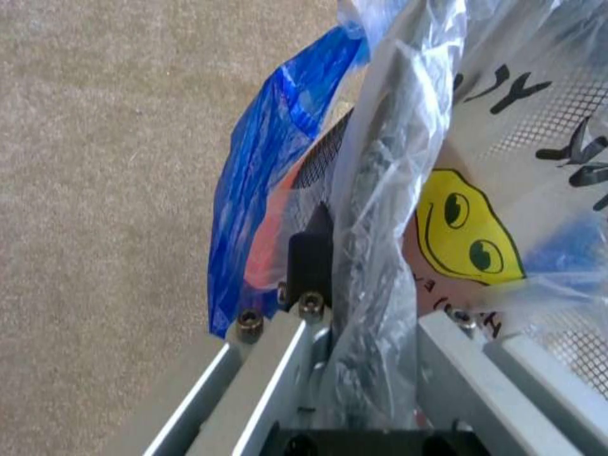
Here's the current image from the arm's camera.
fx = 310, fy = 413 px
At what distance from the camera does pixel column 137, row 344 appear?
Its depth is about 34.6 centimetres.

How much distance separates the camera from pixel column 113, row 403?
Its depth is about 32.4 centimetres.

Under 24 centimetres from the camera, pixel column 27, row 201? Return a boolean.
False

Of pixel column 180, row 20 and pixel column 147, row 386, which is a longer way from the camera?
Pixel column 180, row 20, it's more distant.

